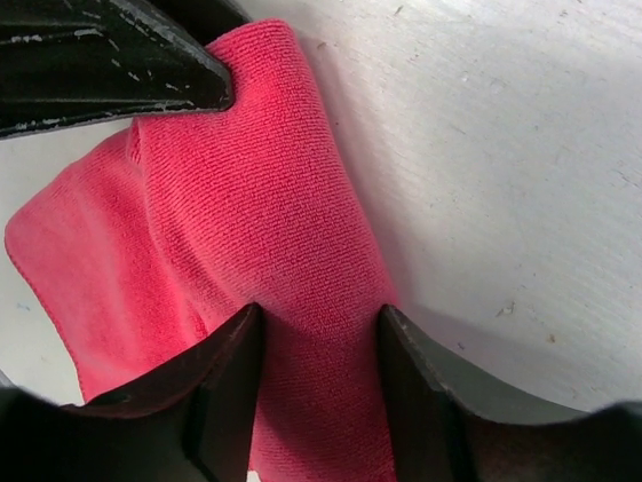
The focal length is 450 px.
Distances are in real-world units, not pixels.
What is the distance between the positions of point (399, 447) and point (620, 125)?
99 mm

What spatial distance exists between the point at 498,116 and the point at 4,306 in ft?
1.09

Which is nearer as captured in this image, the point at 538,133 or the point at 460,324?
the point at 538,133

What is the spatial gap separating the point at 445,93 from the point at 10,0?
0.11m

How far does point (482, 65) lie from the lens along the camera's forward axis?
0.410ft

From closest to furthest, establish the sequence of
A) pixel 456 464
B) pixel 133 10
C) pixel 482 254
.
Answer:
pixel 456 464, pixel 133 10, pixel 482 254

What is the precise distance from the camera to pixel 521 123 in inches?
4.86

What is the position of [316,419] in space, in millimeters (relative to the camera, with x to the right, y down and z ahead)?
(-1, 57, 142)

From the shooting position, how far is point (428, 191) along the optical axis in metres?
0.14

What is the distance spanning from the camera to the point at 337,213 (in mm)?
140

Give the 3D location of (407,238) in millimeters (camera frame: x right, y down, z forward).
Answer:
(29, -1, 148)

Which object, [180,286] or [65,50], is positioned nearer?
[65,50]

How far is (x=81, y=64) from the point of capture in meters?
0.12

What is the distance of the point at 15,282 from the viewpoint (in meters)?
0.29

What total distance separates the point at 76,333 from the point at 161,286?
81 millimetres

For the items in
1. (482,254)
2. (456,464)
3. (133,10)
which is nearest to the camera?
(456,464)

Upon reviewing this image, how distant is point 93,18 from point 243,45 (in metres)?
0.04

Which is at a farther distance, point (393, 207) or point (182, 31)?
point (393, 207)

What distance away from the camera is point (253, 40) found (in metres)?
0.14

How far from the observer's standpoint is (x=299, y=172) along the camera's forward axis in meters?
0.14

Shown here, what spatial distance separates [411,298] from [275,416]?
6.0cm

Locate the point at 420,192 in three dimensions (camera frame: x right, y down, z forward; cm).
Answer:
(3.1, -1.5, 14.2)

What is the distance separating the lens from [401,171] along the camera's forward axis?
14.4cm
